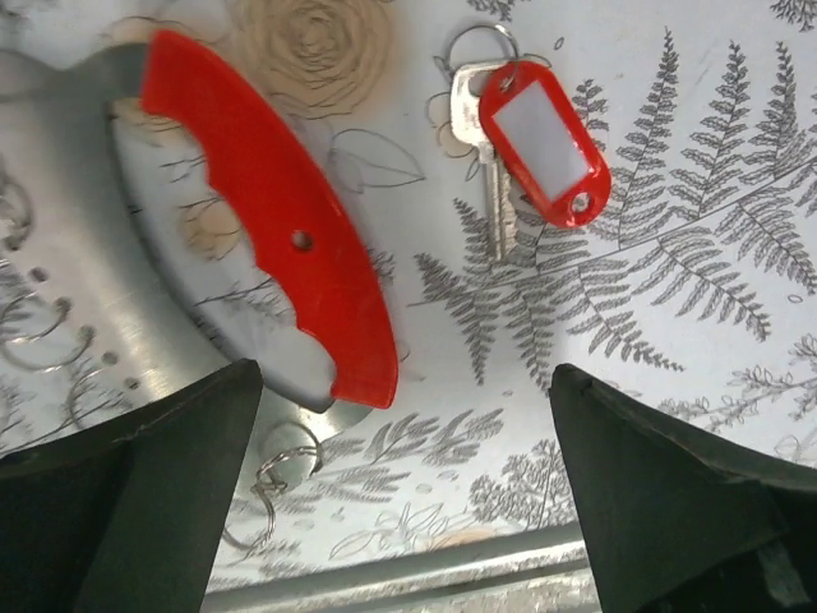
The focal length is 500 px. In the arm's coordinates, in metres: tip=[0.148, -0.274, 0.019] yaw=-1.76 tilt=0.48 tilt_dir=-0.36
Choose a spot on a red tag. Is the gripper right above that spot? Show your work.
Red tag: pixel (529, 118)
Going straight down, the gripper lands at: (397, 363)
Error right in the image ≈ 0.034 m
Error up in the image ≈ 0.072 m
Image right, in the arm's axes = (cos(yaw), sin(yaw)) = (cos(-1.76), sin(-1.76)) = (-0.188, -0.982)
Image up, in the arm's axes = (-sin(yaw), cos(yaw)) = (0.982, -0.188)
Move = error right × image right + error up × image up = 0.034 × (-0.188, -0.982) + 0.072 × (0.982, -0.188) = (0.064, -0.047) m
Target = tip + move = (0.148, -0.274) + (0.064, -0.047) = (0.212, -0.321) m
Distance to move = √(0.064² + (-0.047)²) = 0.079 m
Lined up (within 0.02 m)? 0.079 ≥ 0.02, so no
